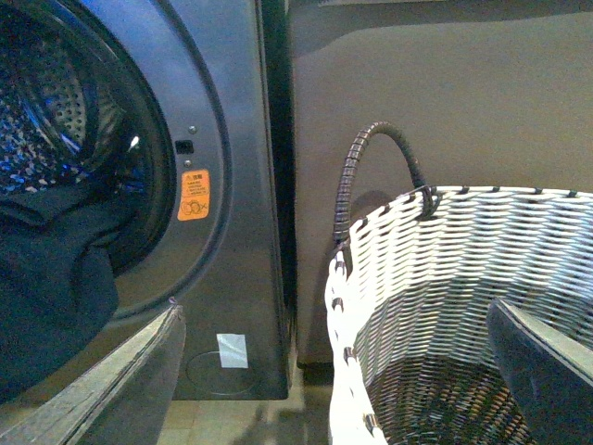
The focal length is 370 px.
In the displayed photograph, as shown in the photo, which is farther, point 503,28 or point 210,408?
point 210,408

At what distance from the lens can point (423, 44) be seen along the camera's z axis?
1.128 feet

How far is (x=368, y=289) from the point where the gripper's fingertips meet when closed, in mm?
263

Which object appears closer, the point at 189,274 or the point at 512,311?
the point at 512,311

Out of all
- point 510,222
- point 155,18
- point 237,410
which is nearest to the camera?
point 155,18

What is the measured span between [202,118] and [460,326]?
0.401 m

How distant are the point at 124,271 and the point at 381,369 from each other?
356mm

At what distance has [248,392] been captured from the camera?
0.599 meters

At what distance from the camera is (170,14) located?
1.056 feet

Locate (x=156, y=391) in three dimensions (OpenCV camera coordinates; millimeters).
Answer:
(-33, 39, 87)

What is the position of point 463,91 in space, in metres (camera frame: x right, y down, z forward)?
(0.166, -0.135, 0.363)

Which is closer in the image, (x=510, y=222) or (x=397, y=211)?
(x=397, y=211)

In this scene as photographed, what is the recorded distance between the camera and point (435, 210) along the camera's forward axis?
0.369 meters

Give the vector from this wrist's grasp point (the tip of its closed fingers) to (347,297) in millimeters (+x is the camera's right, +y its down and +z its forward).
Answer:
(26, 23, 141)

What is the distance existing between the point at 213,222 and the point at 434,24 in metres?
0.304

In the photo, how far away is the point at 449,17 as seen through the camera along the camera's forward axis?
1.092ft

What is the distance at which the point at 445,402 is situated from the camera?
535 millimetres

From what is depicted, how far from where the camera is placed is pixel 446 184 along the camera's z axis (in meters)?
0.418

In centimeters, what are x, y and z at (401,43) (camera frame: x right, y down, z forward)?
(9.9, -17.3, 34.4)

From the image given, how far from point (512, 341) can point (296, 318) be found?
485mm

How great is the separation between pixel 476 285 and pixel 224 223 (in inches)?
12.12

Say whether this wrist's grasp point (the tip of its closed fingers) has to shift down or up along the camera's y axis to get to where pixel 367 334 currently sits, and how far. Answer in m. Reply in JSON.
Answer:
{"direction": "down", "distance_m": 0.092}

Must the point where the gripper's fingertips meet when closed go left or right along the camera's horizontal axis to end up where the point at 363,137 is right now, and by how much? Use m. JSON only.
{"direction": "right", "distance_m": 0.043}

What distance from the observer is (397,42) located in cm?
34.4

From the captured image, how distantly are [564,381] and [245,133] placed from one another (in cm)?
34.4

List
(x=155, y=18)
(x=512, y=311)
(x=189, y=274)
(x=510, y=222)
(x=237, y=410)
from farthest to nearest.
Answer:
(x=237, y=410) → (x=189, y=274) → (x=510, y=222) → (x=155, y=18) → (x=512, y=311)

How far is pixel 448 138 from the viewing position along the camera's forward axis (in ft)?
1.275
